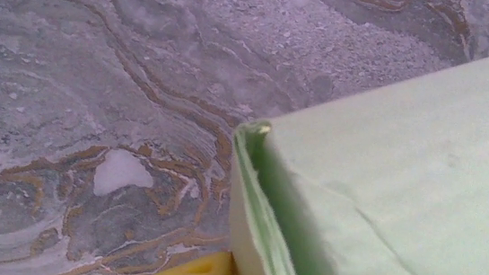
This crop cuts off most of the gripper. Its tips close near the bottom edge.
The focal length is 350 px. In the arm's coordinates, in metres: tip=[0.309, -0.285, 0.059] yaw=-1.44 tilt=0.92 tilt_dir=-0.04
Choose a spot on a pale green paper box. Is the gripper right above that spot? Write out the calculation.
Pale green paper box: at (388, 206)
Where the gripper would land: (269, 269)
Offset right in the image ≈ 0.018 m
Offset up in the image ≈ 0.010 m
Image right, in the arm's axes = (cos(yaw), sin(yaw)) = (cos(-1.44), sin(-1.44)) = (0.130, -0.991)
Image up, in the arm's axes = (-sin(yaw), cos(yaw)) = (0.991, 0.130)
Move = offset right × image right + offset up × image up = 0.018 × (0.130, -0.991) + 0.010 × (0.991, 0.130) = (0.012, -0.017) m
New position = tip + move = (0.309, -0.285) + (0.012, -0.017) = (0.321, -0.302) m
Distance to move = √(0.012² + (-0.017)²) = 0.021 m
Lined up (within 0.02 m)? 0.021 ≥ 0.02, so no
